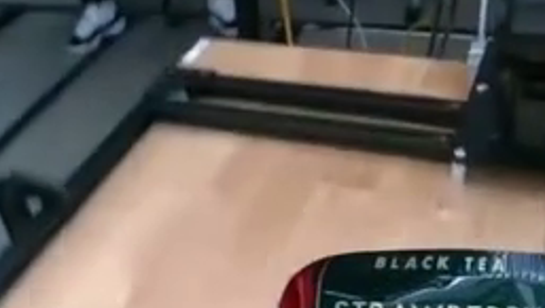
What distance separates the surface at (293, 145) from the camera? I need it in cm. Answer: 64.6cm.
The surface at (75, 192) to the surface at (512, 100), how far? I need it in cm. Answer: 37.3cm.
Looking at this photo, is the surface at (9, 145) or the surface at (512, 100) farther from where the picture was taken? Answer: The surface at (9, 145).
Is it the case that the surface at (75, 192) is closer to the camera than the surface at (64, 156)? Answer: Yes.
